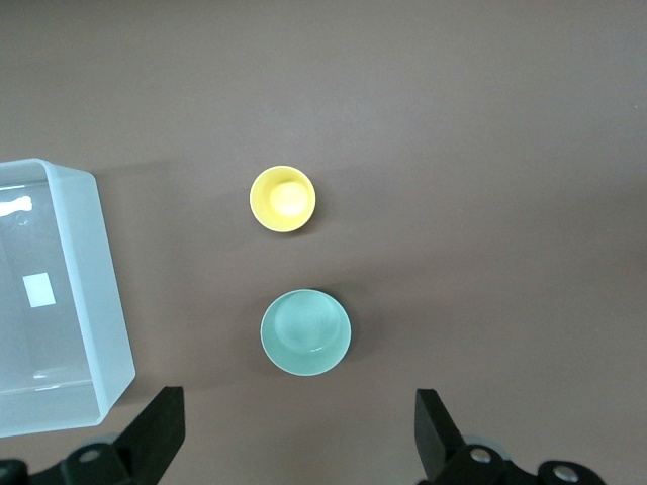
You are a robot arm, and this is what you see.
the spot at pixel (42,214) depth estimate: 53.6 centimeters.
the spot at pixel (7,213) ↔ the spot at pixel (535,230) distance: 73.2 centimeters.
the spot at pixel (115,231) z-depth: 54.1 centimeters.
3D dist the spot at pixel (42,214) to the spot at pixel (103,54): 23.2 centimeters.
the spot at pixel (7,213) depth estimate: 53.6 centimeters.
